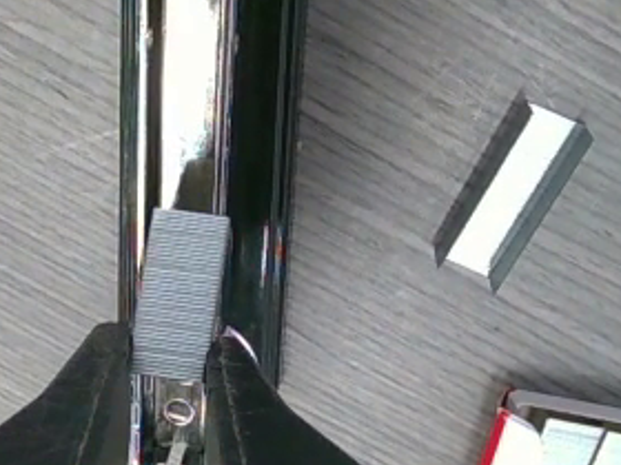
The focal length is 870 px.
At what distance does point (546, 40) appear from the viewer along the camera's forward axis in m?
0.165

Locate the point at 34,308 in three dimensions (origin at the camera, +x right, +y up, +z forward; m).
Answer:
(-0.064, -0.018, 0.195)

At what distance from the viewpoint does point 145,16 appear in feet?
0.435

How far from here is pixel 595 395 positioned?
0.646ft

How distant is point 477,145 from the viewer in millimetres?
174

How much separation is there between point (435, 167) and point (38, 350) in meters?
0.101

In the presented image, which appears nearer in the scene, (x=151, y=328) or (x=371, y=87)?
(x=151, y=328)

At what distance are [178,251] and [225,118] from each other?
0.076ft

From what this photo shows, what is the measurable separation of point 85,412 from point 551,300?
0.116 metres

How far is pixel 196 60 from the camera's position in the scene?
5.34 inches

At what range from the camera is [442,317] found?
19.1 cm

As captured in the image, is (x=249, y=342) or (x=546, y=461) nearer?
(x=249, y=342)

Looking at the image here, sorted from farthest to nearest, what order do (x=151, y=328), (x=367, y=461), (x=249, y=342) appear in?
(x=367, y=461), (x=249, y=342), (x=151, y=328)

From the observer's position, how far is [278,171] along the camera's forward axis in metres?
0.149

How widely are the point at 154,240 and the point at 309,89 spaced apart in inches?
2.07

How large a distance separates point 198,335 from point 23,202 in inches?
2.86

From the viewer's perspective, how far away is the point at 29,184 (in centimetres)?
18.2

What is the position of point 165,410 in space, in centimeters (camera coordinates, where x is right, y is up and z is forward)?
(-2.5, -3.0, 14.5)

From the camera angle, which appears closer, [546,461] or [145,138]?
[145,138]

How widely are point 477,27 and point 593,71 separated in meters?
0.023

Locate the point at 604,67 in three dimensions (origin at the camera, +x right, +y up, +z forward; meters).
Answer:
(0.053, 0.030, 0.167)

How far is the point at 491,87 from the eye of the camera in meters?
0.169

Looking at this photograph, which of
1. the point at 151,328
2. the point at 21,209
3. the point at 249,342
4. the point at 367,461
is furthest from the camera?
the point at 367,461
